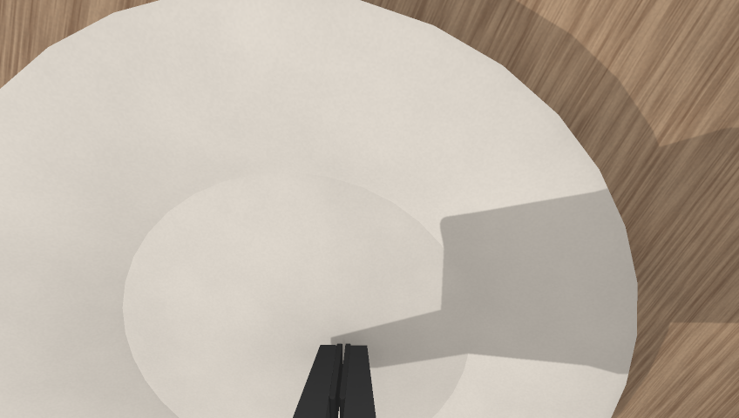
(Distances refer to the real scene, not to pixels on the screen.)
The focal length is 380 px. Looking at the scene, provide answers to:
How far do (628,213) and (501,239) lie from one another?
4.3 cm

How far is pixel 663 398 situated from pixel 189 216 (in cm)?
17.7

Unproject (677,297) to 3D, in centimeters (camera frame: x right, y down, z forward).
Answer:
(10.2, 2.9, 12.5)

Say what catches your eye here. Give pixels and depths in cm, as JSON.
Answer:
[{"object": "plate", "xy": [299, 222], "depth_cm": 11.3}]

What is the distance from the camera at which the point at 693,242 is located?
11.8 centimetres

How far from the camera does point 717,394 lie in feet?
0.452

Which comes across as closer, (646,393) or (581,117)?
(581,117)

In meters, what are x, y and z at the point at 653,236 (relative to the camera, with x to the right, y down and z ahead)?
(0.088, 0.009, 0.117)

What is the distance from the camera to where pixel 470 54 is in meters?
0.084

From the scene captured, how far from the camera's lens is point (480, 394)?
0.428 feet

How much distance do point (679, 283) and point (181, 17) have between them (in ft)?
0.531

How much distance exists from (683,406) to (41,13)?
24.1 centimetres

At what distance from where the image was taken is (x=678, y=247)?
11.9 cm

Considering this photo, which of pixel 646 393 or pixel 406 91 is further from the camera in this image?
pixel 646 393

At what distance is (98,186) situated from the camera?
0.104 meters

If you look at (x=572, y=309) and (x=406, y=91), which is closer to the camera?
(x=406, y=91)

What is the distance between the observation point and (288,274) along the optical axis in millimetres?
119

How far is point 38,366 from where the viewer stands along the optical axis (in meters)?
0.122
